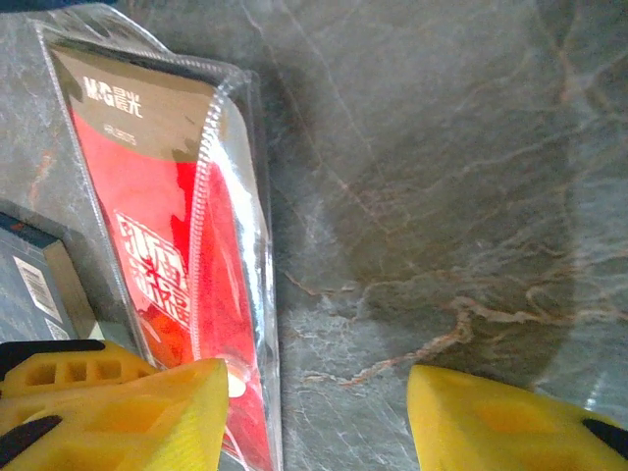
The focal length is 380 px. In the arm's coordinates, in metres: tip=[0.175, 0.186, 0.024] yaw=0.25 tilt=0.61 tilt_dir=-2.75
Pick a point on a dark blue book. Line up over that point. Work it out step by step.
Dark blue book: at (44, 306)
Going straight down, the gripper lands at: (341, 349)
Offset right in the picture ≈ -0.174 m
Offset up in the picture ≈ -0.061 m (measured in the arm's xy plane; from this camera angle, the point appears above the landing spot)
Picture right, in the arm's axes = (cos(yaw), sin(yaw)) = (cos(0.25), sin(0.25)) = (0.969, 0.247)
Picture up, in the arm's axes = (-sin(yaw), cos(yaw)) = (-0.247, 0.969)
Move = offset right × picture right + offset up × picture up = -0.174 × (0.969, 0.247) + (-0.061) × (-0.247, 0.969) = (-0.154, -0.102) m
Target = tip + move = (0.175, 0.186) + (-0.154, -0.102) = (0.021, 0.084) m
Length of the move = √((-0.154)² + (-0.102)²) = 0.185 m
Lined up to begin with (within 0.02 m)? 0.185 ≥ 0.02, so no
